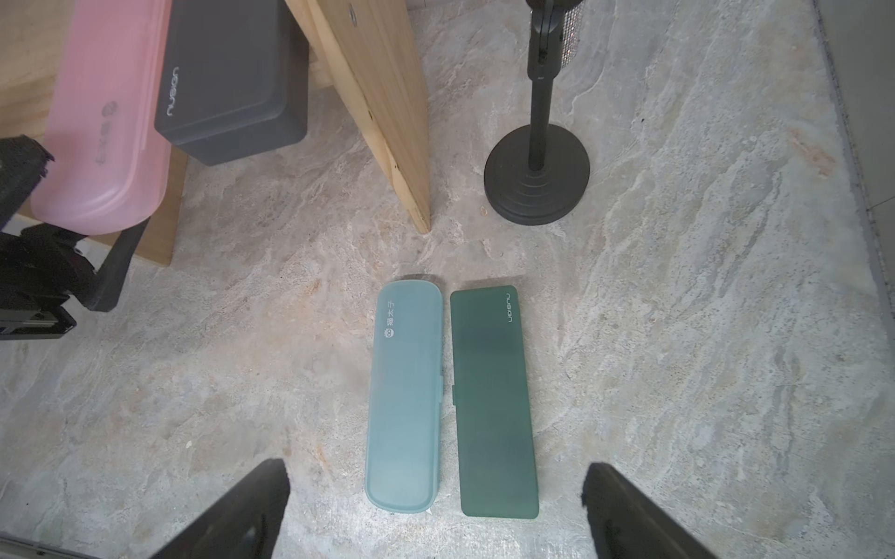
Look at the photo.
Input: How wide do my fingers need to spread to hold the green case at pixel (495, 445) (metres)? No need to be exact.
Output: Approximately 0.07 metres.
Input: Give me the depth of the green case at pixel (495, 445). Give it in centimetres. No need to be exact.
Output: Approximately 30 centimetres.
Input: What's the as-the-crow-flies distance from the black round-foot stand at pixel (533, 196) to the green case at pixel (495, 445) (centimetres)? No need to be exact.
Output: Approximately 24 centimetres.
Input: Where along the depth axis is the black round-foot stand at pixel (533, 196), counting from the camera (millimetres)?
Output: Approximately 342 millimetres.
